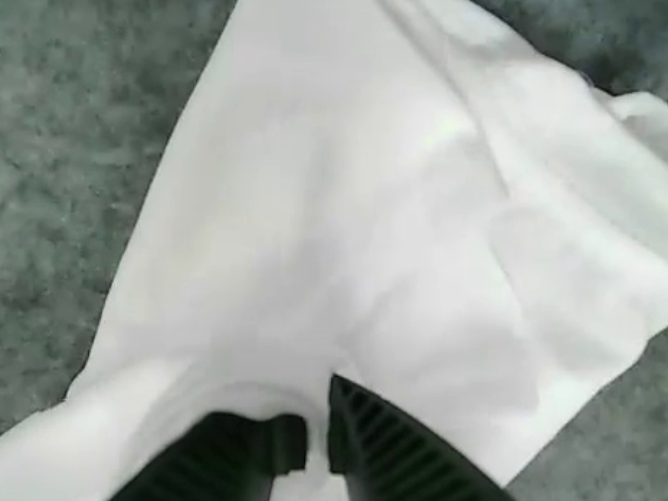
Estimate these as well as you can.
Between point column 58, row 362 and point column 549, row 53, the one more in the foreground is point column 549, row 53.
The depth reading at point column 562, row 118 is 14.7 cm.
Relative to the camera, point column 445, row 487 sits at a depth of 9.5 cm.
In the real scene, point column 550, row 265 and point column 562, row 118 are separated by 3.5 cm, point to point.
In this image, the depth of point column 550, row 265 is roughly 15.8 cm.
